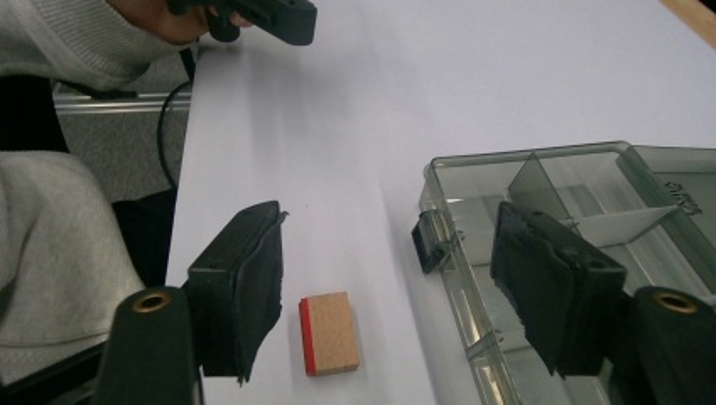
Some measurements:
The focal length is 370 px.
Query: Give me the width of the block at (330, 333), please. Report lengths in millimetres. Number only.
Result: 25
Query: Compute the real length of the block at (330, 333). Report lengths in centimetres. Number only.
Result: 3.7
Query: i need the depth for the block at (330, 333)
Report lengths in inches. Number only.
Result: 6.8
